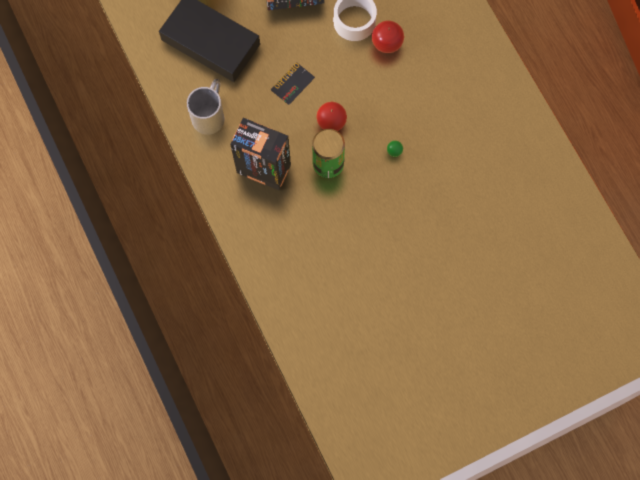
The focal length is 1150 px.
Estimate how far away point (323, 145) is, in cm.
230.9
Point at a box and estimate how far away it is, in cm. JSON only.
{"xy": [261, 153], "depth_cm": 225.0}
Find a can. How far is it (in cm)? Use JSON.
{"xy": [328, 153], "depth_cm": 230.4}
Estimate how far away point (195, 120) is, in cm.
238.4
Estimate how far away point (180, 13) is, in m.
2.474
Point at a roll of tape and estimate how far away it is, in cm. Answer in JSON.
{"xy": [351, 31], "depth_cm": 246.1}
